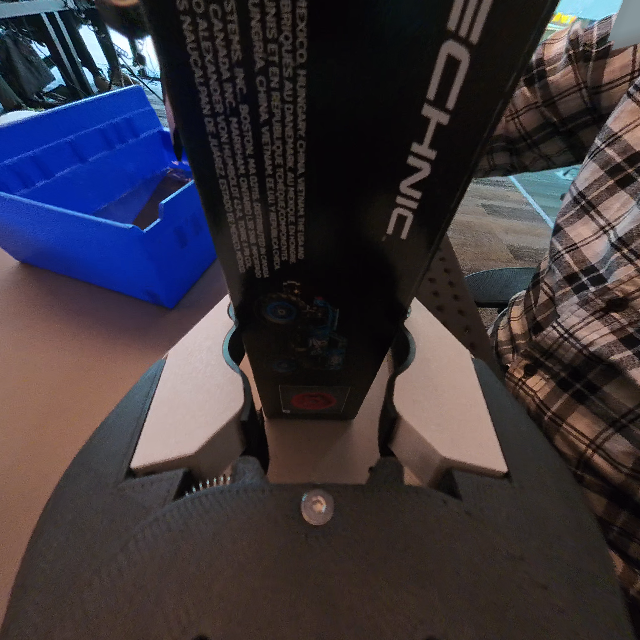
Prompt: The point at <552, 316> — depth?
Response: That's 273 mm.

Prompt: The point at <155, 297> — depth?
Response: That's 257 mm.

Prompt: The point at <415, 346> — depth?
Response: That's 93 mm.

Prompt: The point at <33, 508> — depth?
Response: That's 167 mm.

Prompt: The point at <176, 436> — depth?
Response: That's 65 mm.

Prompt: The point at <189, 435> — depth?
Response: That's 65 mm.

